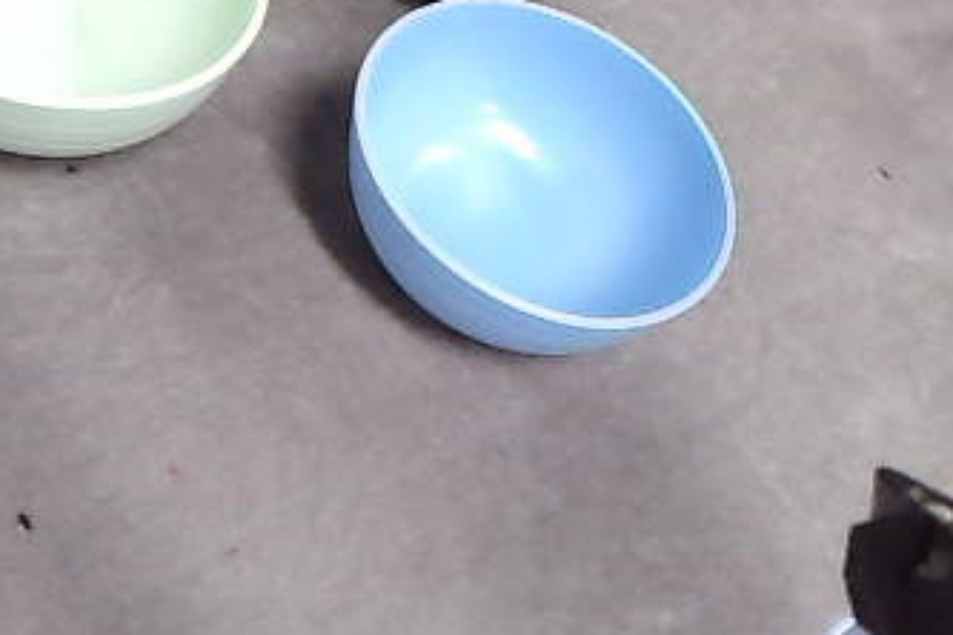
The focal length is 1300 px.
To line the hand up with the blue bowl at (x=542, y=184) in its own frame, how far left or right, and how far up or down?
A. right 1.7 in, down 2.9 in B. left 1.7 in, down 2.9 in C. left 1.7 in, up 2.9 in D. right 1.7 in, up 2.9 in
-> A
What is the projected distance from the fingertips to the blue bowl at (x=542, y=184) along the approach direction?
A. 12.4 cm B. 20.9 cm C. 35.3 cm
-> C
